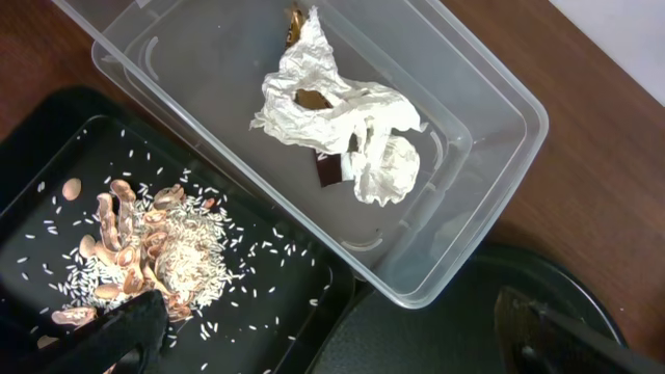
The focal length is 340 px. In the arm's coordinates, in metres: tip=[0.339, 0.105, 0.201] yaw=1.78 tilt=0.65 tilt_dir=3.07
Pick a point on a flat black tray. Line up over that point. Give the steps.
Flat black tray: pixel (271, 281)
Going straight down, the gripper lands at: (282, 262)
Error right in the picture ≈ -0.008 m
Error up in the picture ≈ -0.016 m
Picture right, in the arm's axes = (cos(yaw), sin(yaw)) = (cos(1.78), sin(1.78)) = (-0.208, 0.978)
Picture up, in the arm's axes = (-sin(yaw), cos(yaw)) = (-0.978, -0.208)
Move = error right × picture right + error up × picture up = -0.008 × (-0.208, 0.978) + (-0.016) × (-0.978, -0.208) = (0.017, -0.004) m
New position = tip + move = (0.339, 0.105) + (0.017, -0.004) = (0.356, 0.101) m
Distance to move = √(0.017² + (-0.004)²) = 0.017 m
Lined up before moving (within 0.02 m)? 0.017 < 0.02, so yes
